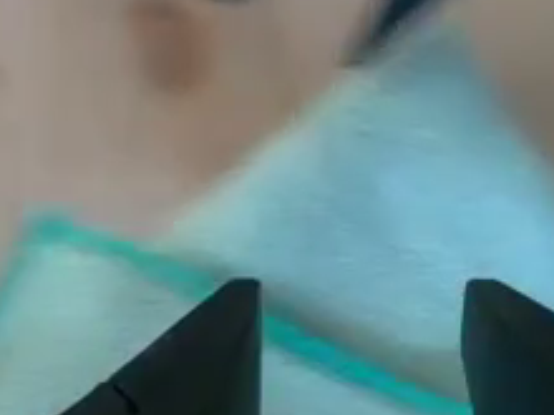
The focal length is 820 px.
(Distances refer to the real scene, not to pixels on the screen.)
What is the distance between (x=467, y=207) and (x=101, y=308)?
9.4 centimetres

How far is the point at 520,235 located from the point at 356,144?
4.8 centimetres

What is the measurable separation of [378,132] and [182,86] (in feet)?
0.175

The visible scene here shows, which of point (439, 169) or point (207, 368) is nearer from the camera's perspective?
point (207, 368)

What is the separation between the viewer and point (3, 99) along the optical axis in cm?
21.0

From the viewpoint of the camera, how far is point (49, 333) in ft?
0.619

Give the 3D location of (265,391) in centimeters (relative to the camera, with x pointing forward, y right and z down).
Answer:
(18.8, -0.2, 4.2)

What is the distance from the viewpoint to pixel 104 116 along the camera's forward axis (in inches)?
8.28

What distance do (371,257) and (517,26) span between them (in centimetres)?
8.5

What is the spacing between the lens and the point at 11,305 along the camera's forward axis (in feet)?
0.624

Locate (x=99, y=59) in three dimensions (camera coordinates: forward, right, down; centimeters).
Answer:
(21.7, -4.7, -4.0)

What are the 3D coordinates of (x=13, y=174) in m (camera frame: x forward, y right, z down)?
(0.203, -0.065, -0.008)

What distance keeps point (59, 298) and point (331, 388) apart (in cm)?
6.6

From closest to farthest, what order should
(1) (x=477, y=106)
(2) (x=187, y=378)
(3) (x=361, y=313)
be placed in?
(2) (x=187, y=378), (3) (x=361, y=313), (1) (x=477, y=106)

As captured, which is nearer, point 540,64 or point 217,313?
point 217,313

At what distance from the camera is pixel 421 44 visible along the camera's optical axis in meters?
0.227

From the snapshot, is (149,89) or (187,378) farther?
(149,89)

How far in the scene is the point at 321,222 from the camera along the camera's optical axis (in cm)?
20.4

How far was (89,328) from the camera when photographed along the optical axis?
0.190m

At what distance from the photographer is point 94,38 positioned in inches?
8.62

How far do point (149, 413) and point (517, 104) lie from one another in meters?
0.178

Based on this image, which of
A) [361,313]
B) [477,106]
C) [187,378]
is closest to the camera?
[187,378]

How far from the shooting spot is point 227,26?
224 millimetres
